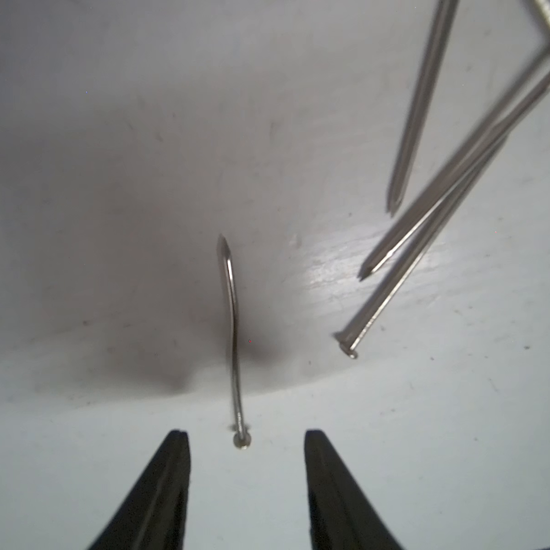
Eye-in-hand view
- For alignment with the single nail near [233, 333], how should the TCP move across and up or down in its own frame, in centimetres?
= 0.6 to the left, 2.4 up
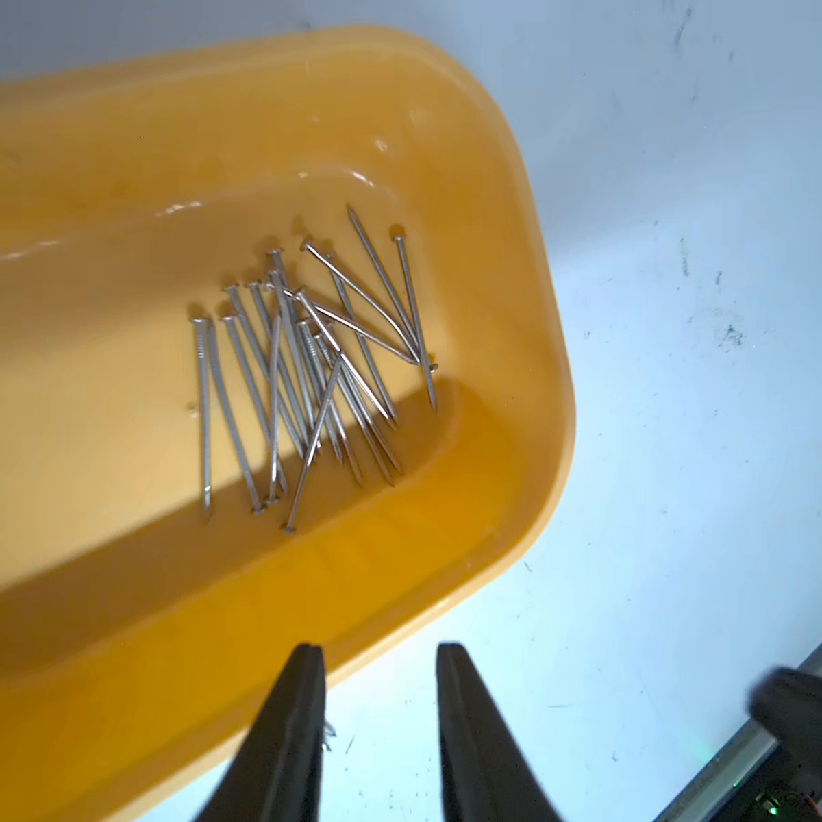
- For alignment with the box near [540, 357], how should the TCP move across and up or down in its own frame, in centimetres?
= 5.6 to the right, 2.6 up
